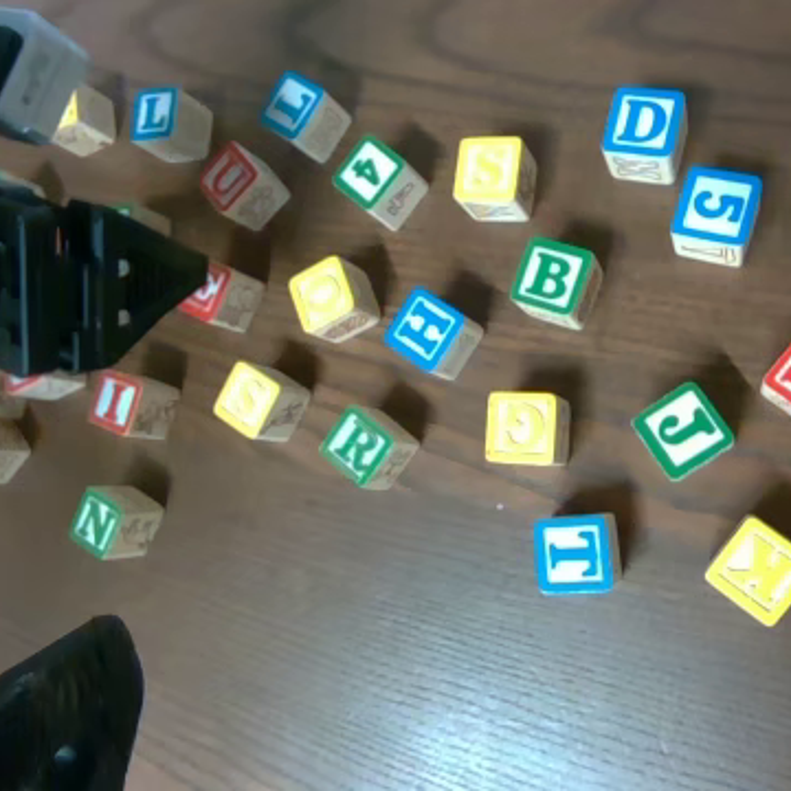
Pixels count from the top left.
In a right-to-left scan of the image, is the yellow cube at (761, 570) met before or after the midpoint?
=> before
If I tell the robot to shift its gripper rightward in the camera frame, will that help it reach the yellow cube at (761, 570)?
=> yes
